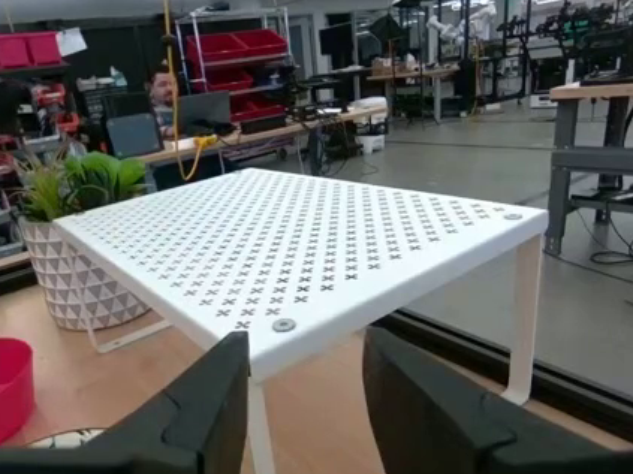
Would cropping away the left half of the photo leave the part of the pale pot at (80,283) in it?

no

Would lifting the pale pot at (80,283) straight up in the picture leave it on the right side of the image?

no

